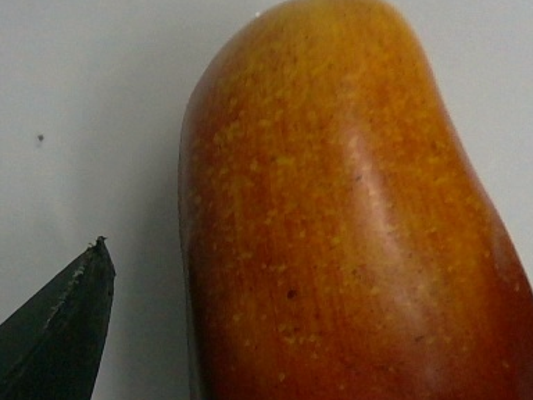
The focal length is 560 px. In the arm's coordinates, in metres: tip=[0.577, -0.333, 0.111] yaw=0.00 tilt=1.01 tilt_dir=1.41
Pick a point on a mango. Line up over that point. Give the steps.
Mango: pixel (354, 257)
Going straight down, the gripper lands at: (338, 269)
Error right in the image: about -0.006 m, ignoring height (the point only appears right of the landing spot because of the viewpoint)
Error up in the image: about -0.004 m
Image right, in the arm's axes = (cos(yaw), sin(yaw)) = (cos(0.00), sin(0.00)) = (1.000, 0.000)
Image up, in the arm's axes = (-sin(yaw), cos(yaw)) = (0.000, 1.000)
Move = error right * image right + error up * image up = -0.006 * (1.000, 0.000) + (-0.004) * (0.000, 1.000) = (-0.006, -0.004) m
New position = tip + move = (0.577, -0.333) + (-0.006, -0.004) = (0.571, -0.337) m
Length of the move = sqrt((-0.006)^2 + (-0.004)^2) = 0.007 m
Lined up before the move (within 0.02 m)? 0.007 < 0.02, so yes
